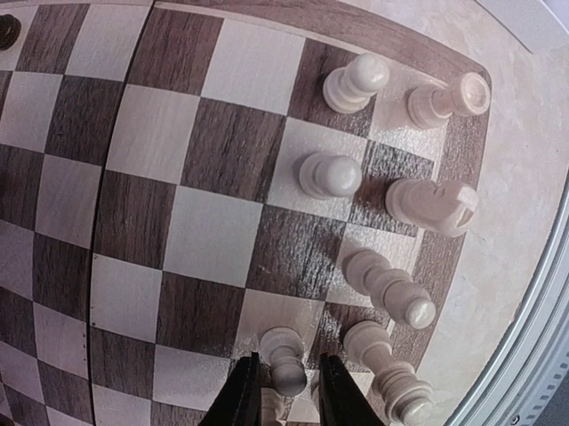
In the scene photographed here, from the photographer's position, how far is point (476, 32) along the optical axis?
5.23 inches

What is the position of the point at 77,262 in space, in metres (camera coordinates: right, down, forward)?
(-0.078, 0.018, 0.099)

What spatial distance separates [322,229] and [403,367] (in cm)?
5.4

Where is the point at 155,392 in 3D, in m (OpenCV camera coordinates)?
(-0.055, 0.075, 0.109)

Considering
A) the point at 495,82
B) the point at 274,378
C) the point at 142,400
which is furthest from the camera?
the point at 495,82

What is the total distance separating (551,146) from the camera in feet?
0.49

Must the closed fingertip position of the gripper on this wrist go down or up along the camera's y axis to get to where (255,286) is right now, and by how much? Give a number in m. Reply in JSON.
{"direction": "up", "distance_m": 0.025}

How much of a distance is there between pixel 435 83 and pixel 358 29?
37mm

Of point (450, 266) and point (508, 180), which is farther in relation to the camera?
point (508, 180)

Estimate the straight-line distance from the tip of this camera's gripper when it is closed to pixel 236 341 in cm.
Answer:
2.5

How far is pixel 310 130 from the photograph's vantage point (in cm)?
10.4

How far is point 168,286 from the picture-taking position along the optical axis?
0.10 metres

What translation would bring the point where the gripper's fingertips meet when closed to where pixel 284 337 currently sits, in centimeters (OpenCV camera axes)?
(-0.2, -0.6, 1.3)

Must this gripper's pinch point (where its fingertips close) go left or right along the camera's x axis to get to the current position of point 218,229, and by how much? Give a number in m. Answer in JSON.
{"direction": "left", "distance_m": 0.024}

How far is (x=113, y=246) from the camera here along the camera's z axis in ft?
0.33

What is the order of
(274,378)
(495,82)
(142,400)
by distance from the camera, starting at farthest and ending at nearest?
(495,82) > (142,400) > (274,378)

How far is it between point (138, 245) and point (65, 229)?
0.03 meters

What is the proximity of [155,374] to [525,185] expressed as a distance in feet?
0.70

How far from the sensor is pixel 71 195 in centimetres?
9.6

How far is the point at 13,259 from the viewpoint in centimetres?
9.5

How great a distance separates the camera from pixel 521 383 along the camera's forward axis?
0.17 metres

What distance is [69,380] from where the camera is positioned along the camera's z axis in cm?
10.4

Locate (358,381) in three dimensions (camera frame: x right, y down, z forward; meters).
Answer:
(0.032, 0.073, 0.121)

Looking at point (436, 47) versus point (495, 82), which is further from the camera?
point (495, 82)

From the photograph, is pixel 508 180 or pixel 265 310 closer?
pixel 265 310

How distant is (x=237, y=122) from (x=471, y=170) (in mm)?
96

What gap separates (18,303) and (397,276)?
15.0 cm
